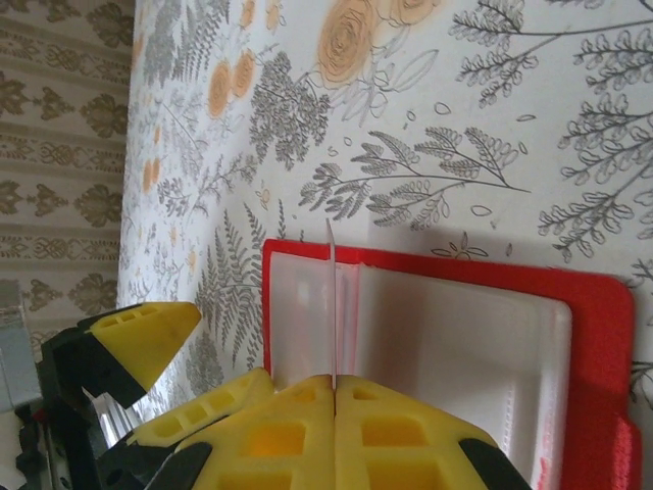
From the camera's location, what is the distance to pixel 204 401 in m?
0.173

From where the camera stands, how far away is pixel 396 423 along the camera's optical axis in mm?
72

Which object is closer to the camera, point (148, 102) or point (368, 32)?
point (368, 32)

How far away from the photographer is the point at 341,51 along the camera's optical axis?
0.568 ft

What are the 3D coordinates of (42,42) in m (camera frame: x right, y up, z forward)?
(-0.414, 0.292, 0.568)

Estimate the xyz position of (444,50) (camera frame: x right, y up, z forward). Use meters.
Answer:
(0.037, 0.063, 0.129)

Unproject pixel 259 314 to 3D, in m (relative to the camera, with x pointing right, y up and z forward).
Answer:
(-0.039, -0.039, 0.222)

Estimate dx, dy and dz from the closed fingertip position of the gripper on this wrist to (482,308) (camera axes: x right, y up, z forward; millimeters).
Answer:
(42, 17, 19)

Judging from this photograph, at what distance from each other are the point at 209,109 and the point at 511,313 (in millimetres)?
269

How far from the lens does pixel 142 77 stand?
503 millimetres

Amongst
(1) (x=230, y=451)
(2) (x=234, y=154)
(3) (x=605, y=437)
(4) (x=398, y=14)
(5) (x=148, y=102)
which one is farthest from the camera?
(5) (x=148, y=102)

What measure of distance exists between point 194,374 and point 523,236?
0.272 meters

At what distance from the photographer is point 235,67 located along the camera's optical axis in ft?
0.870

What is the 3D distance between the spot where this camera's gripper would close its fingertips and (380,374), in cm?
5.3

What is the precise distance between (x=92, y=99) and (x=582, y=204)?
0.703m

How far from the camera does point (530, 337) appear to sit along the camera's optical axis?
10.1cm

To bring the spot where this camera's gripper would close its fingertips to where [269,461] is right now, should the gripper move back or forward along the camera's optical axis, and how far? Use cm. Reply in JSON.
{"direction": "back", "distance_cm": 3.4}

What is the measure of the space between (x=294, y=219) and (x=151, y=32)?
1.379 feet

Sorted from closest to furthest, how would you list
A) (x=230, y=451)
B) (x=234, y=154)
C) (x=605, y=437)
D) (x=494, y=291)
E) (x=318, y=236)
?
(x=230, y=451) → (x=605, y=437) → (x=494, y=291) → (x=318, y=236) → (x=234, y=154)

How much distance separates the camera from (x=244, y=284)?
240 millimetres

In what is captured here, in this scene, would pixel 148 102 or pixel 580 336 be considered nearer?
pixel 580 336

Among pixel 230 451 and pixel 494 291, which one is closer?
pixel 230 451

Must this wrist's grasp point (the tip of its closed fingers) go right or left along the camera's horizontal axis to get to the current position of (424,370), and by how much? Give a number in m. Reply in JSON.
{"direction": "right", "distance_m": 0.029}

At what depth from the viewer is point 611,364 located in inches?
3.41

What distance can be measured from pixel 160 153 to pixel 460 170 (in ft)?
1.207

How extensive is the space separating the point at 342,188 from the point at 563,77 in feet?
0.294

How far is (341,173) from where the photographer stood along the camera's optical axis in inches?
6.67
